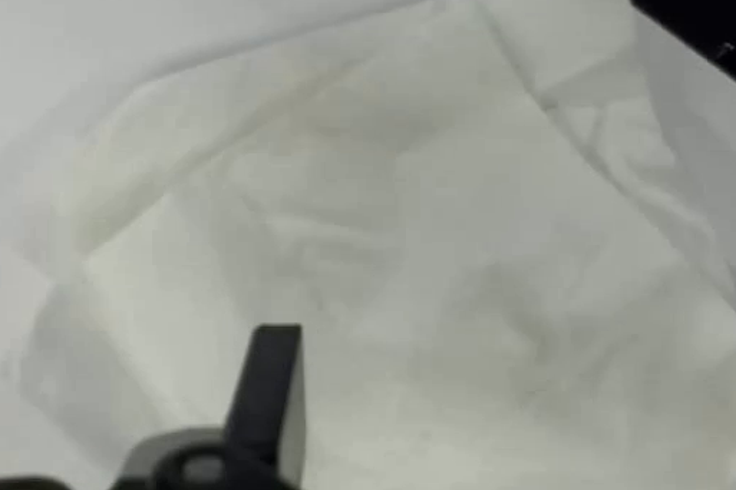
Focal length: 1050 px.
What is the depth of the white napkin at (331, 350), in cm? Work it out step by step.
Real size ≈ 13.5 cm
Edges: (66, 426), (709, 244)
Size in the image = √((709 − 66)² + (426 − 244)²) = 668 px
Depth = focal length × real size / size in the image = 1050 × 13.5 / 668 = 21.2 cm
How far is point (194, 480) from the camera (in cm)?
11.4
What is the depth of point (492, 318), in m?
0.215
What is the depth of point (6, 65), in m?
0.208
